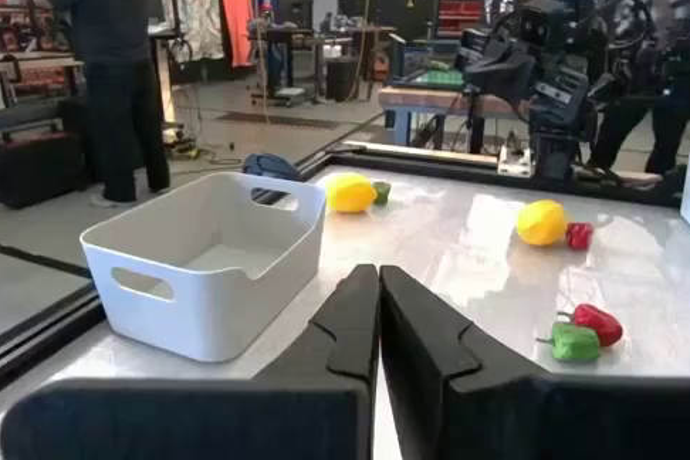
Prompt: How much left-right adjustment before the fingers are lined up with the little red pepper at x=587, y=317?
Response: 7.2 in right

Prompt: Relative to my gripper, is the white basket at x=225, y=252 on the left or the right?
Response: Left

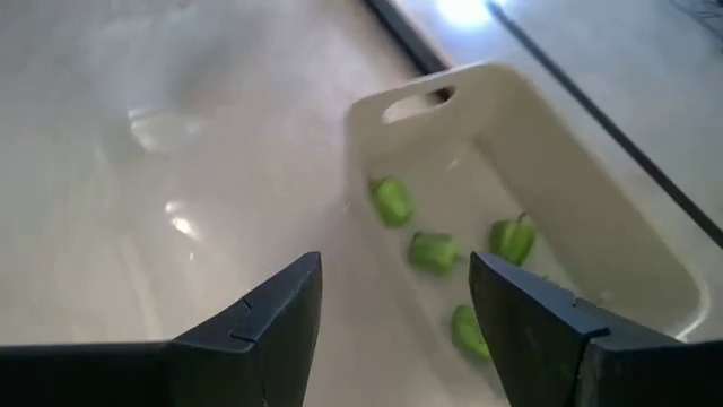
Prompt: How much left-right adjustment before the fingers are lined up with the small green pepper at x=513, y=232?
Response: 3.5 in right

Prompt: Relative to my gripper, is the white basket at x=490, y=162 on the left or the right?
Response: Right

